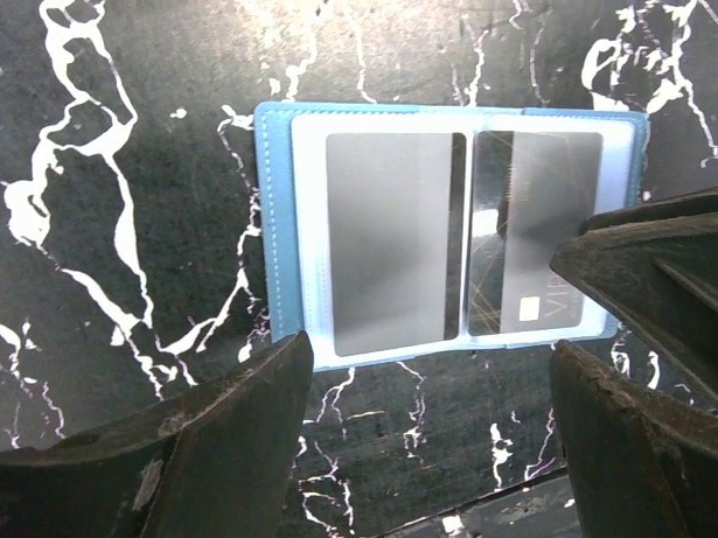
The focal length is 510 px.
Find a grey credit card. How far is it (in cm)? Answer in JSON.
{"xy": [535, 175], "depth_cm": 20.2}
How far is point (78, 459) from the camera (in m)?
0.06
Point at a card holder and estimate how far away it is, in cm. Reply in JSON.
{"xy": [424, 198], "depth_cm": 19.2}
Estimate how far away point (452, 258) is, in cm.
20.3
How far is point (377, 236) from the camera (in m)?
0.19
